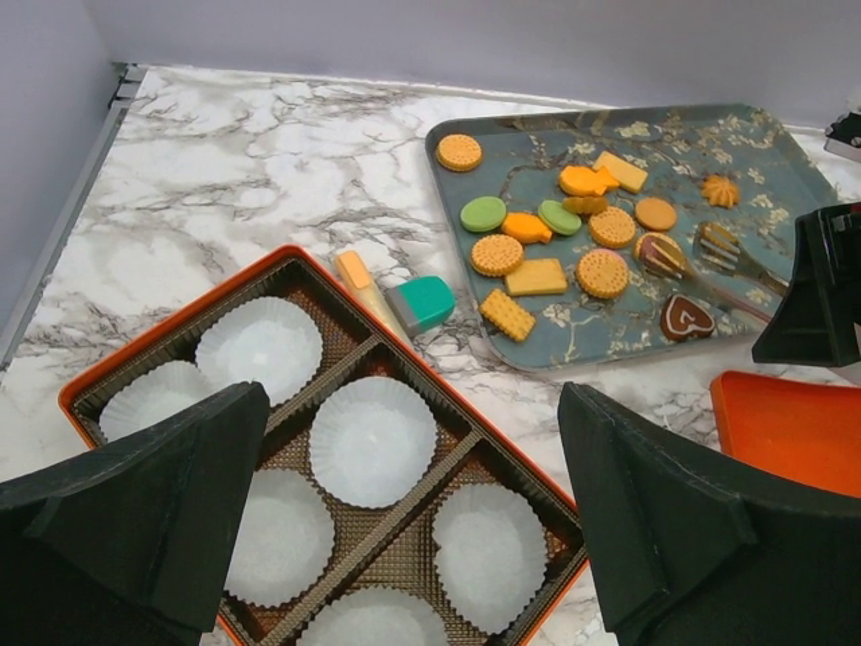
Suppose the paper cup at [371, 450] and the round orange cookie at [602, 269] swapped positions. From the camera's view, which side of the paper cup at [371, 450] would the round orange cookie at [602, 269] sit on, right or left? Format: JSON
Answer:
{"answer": "left"}
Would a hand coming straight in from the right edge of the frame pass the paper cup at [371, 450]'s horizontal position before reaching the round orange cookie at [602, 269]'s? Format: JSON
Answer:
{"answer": "no"}
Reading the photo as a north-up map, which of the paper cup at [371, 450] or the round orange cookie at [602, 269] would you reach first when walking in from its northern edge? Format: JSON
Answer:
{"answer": "the round orange cookie"}
